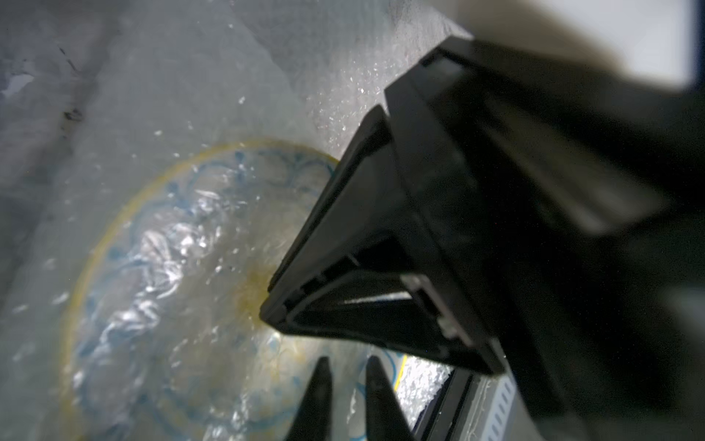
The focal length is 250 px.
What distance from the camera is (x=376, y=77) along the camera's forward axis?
20.5 cm

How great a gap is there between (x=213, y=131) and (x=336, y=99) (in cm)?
8.8

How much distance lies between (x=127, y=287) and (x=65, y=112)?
0.072 metres

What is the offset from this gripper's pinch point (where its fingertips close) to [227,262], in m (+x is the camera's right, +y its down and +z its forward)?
(-0.063, -0.031, 0.034)

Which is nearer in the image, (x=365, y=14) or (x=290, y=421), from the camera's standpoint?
(x=290, y=421)

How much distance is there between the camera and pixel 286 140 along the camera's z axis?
0.507 feet

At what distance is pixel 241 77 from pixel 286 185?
0.063 metres

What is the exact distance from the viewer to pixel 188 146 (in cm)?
12.4

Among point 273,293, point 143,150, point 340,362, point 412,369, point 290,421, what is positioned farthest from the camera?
point 412,369

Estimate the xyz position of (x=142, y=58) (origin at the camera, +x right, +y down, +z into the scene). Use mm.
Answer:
(-98, -73, 117)

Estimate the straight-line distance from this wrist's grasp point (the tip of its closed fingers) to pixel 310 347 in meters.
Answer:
0.064

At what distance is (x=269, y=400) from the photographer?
13.5 centimetres

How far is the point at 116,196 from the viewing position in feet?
0.352

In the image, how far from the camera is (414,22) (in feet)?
0.799

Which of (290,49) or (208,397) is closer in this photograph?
(208,397)

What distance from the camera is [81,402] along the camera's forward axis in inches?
3.79

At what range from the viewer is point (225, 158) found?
0.133 meters

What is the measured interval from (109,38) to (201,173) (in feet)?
0.213

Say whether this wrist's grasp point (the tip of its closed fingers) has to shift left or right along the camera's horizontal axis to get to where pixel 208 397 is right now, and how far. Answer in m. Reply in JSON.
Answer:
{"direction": "left", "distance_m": 0.068}

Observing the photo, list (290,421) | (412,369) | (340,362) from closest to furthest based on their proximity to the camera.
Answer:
(290,421)
(340,362)
(412,369)

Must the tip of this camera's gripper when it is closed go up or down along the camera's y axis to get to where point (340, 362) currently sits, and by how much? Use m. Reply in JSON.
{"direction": "down", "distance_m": 0.035}

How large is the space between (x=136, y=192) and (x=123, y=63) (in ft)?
0.184

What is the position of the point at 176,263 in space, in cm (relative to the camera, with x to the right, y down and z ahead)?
(-8.1, 1.8, 11.7)

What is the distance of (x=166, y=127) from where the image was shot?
0.393ft

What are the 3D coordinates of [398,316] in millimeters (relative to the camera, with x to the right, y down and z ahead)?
(19, 33, 94)

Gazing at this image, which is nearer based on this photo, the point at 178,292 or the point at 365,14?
the point at 178,292
